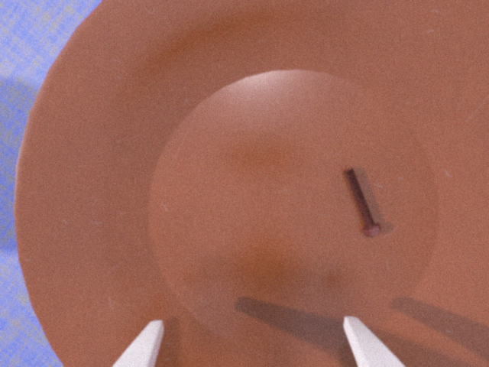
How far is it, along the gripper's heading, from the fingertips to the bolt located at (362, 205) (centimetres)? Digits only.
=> 2.5
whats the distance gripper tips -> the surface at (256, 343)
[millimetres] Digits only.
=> 29
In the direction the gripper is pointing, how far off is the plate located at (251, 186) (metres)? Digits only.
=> 0.034
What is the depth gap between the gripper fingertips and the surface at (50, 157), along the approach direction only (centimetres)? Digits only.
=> 2.8
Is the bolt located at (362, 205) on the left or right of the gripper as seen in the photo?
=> right
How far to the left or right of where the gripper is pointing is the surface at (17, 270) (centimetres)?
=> left by 10.9
